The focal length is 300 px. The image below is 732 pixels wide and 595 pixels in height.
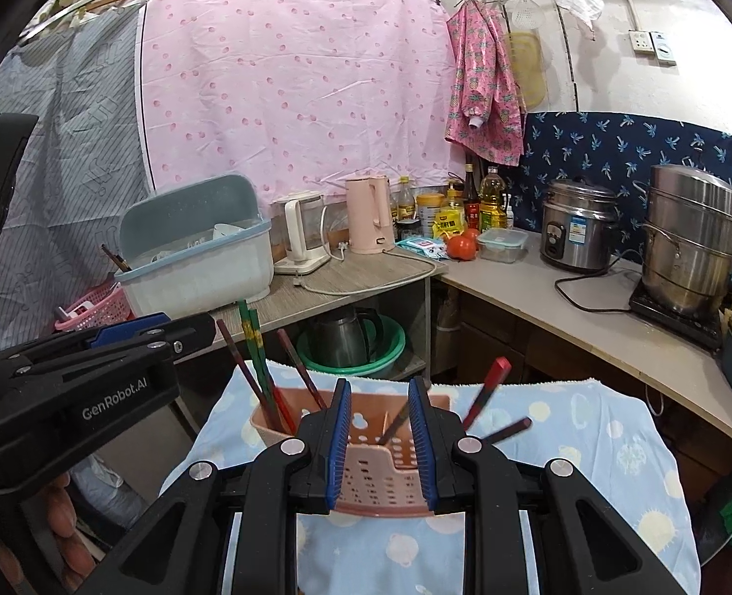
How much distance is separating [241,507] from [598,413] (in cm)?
46.9

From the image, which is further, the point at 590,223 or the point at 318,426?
the point at 590,223

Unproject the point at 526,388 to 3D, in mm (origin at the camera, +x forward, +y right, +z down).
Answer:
(423, 254, 143)

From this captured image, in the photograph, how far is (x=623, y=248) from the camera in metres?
0.810

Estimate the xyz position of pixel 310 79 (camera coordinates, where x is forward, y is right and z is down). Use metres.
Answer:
(0.796, -0.187, -0.707)

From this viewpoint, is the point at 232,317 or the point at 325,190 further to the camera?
the point at 325,190

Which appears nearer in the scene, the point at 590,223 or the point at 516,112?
the point at 590,223

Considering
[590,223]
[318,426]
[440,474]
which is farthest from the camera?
[590,223]

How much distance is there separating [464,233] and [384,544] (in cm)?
91.2

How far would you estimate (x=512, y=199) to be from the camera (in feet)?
4.029

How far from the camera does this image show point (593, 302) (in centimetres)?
59.8

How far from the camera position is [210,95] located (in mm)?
663

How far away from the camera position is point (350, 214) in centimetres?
95.7

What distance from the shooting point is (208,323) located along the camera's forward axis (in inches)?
5.73

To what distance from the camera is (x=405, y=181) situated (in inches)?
43.04

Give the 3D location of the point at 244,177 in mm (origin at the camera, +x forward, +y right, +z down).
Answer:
(709, -316, -315)

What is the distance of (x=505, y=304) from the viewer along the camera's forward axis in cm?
64.9

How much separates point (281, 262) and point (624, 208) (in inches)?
46.05

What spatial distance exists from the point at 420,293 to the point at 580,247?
0.503 m

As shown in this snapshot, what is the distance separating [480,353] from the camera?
94.1 centimetres

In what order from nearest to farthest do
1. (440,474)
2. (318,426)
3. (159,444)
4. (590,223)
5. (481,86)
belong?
(440,474)
(318,426)
(159,444)
(590,223)
(481,86)

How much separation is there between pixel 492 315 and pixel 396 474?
70.3 cm

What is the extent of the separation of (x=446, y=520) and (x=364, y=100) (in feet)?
3.776
